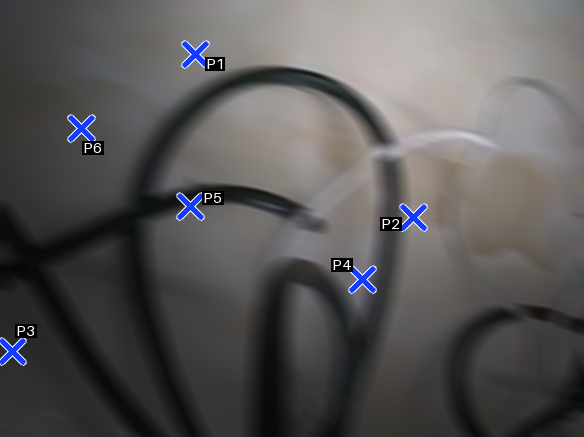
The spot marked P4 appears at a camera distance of 7in.
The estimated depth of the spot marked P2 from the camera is 8in.
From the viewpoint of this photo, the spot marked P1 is 6in away.
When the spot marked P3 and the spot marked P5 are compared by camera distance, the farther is the spot marked P5.
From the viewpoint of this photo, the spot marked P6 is 6in away.
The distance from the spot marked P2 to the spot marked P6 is 3in.
